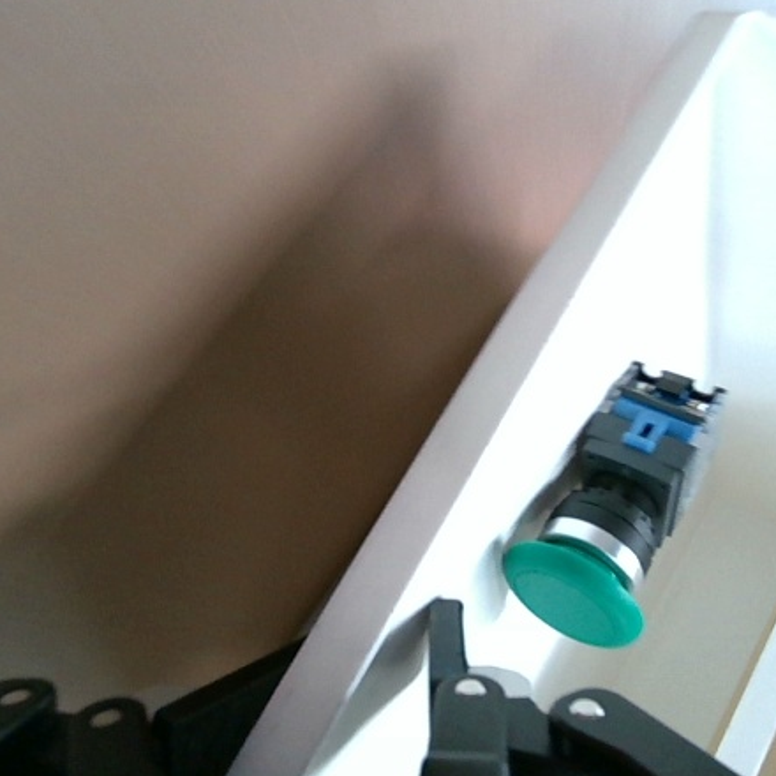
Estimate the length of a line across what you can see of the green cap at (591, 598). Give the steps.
Actual size ~ 4.0 cm
Opposite edges: (505, 556), (642, 624)
Size in pixels = sqrt((642 - 505)**2 + (624 - 556)**2) = 153 px
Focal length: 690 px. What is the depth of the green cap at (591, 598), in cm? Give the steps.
Depth = focal length * actual size / size in pixels = 690 * 4.0 / 153 = 18.0 cm
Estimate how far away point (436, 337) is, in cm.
27.0
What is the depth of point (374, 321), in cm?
23.5
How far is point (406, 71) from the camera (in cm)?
20.0
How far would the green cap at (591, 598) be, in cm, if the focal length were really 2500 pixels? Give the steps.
Depth = focal length * actual size / size in pixels = 2500 * 4.0 / 153 = 65.4 cm
